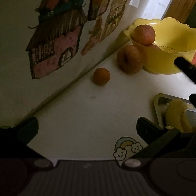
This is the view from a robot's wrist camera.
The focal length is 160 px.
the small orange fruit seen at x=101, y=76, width Approximately 3.4 centimeters.
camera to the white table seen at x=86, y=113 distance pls The depth is 24.9 centimeters.
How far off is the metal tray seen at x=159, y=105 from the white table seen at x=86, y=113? ~17.3 centimeters
